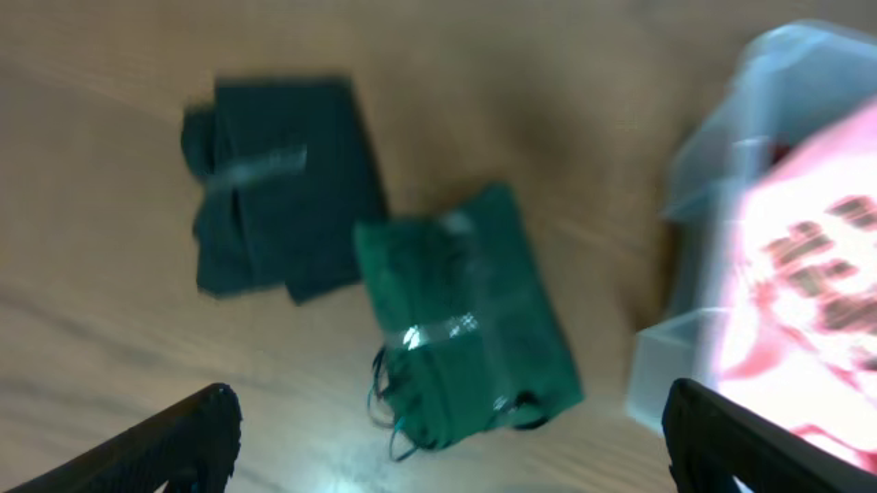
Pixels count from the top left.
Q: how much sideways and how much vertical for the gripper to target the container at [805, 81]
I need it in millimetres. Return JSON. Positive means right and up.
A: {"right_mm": 238, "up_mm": 43}
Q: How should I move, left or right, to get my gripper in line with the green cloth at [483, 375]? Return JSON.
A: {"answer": "right"}
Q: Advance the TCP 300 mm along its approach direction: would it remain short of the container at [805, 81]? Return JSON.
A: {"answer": false}
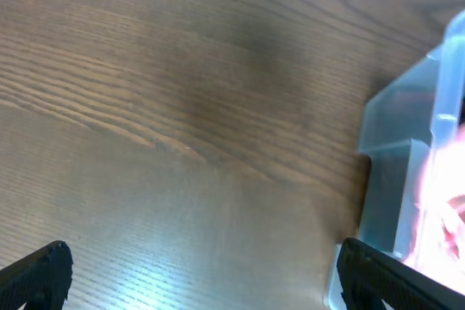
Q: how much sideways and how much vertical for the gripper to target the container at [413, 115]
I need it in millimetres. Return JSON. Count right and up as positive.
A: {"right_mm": 168, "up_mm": 5}
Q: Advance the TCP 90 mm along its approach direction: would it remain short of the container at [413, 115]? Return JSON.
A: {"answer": true}
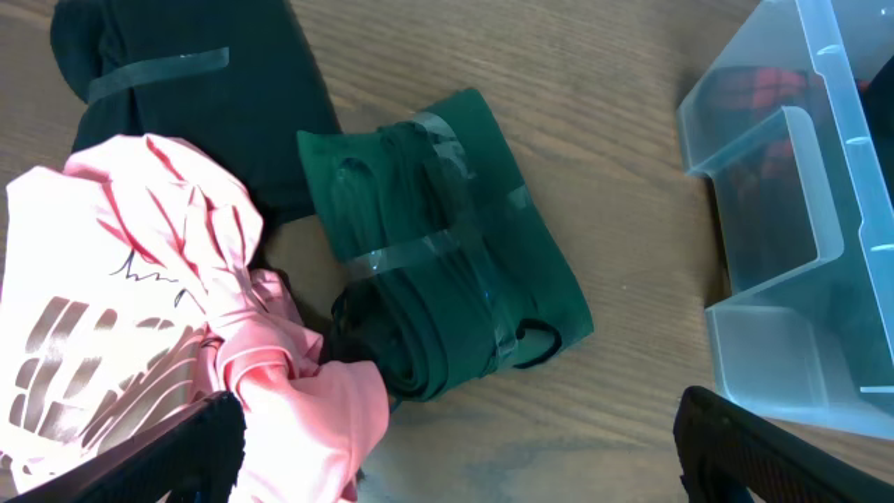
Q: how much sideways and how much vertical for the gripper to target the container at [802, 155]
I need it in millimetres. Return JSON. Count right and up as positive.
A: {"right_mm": 170, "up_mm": 19}
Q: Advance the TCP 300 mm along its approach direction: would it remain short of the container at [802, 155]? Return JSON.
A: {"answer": false}
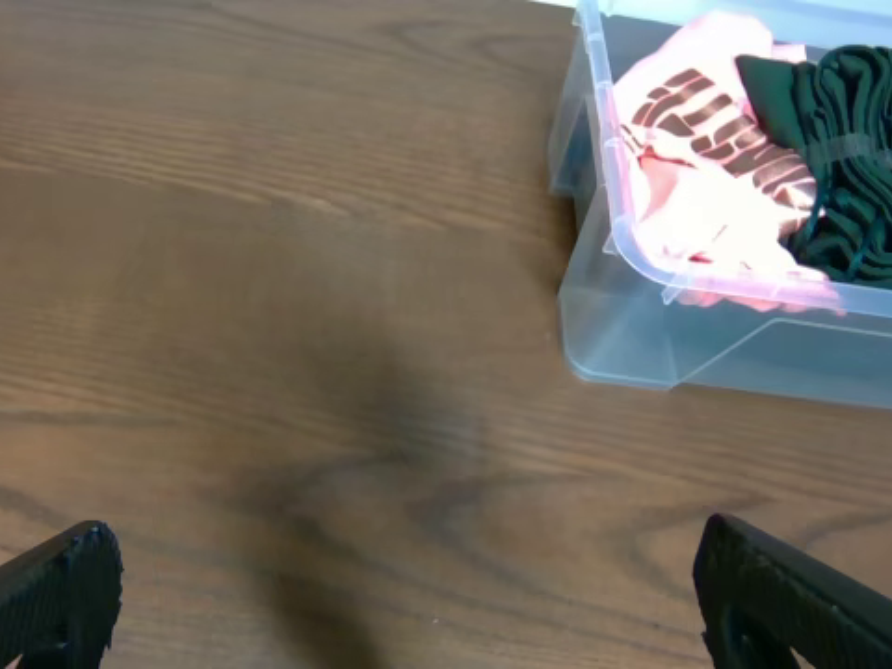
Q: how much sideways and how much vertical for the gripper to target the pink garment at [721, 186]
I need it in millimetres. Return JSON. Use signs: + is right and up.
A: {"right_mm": 170, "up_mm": 4}
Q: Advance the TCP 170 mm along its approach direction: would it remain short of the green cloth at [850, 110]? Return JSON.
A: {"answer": true}
